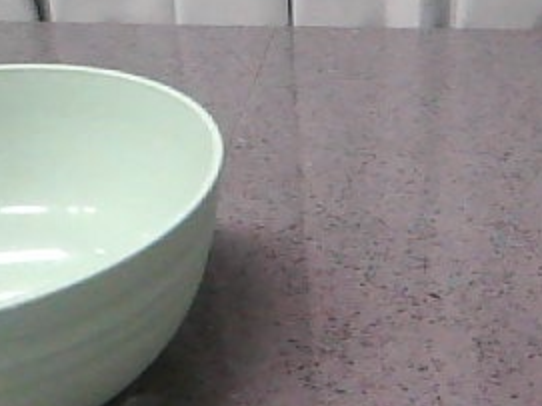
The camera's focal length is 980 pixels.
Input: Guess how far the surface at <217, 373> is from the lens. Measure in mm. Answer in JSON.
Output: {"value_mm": 417}
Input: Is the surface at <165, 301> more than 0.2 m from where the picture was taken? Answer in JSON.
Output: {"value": true}
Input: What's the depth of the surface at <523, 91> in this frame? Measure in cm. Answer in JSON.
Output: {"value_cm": 65.1}
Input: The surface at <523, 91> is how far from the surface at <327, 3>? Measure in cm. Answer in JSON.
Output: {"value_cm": 19.3}
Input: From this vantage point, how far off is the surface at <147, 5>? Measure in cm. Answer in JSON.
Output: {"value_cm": 80.0}
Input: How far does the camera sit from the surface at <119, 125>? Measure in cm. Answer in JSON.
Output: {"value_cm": 44.6}
